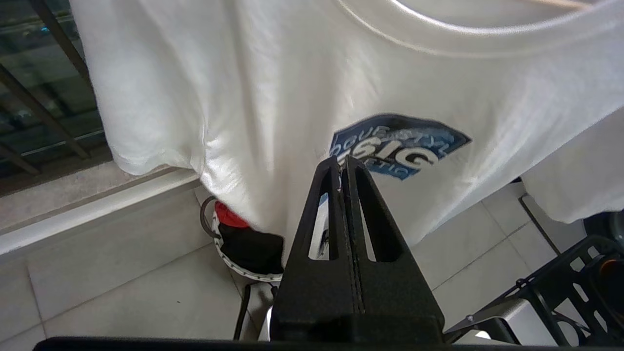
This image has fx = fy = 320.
1. whats closer to the camera the point at (609, 313) or the black garment at (251, 248)
point at (609, 313)
2. What's the distance from my viewpoint to the point at (189, 295), in centimeters? Leave out the unit.
114.8
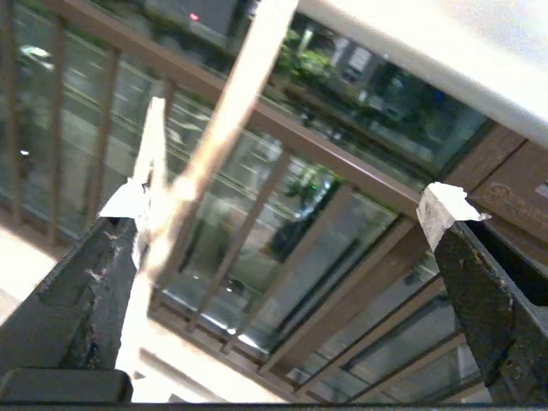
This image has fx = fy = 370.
3. whats closer to the camera the point at (76, 95) or the point at (295, 140)
point at (295, 140)
4. What's the distance from my viewpoint to the point at (546, 253), in centimeters? Leave out the unit.
59.5
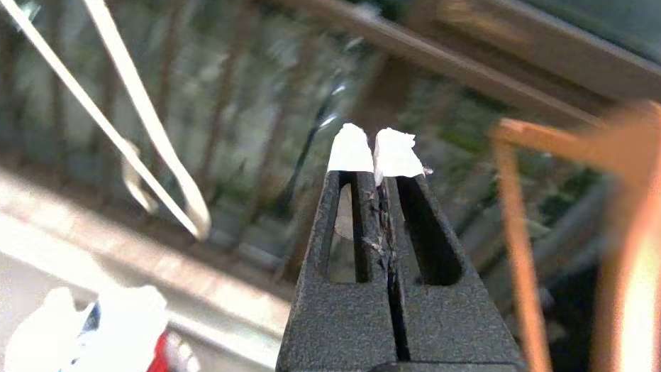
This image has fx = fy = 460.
5. whats closer to the camera the point at (103, 201) or the red cloth at (157, 368)
red cloth at (157, 368)
6. What's the distance from my viewpoint to the garment at (89, 335), in centimeters? Leave out the unit.
88.6
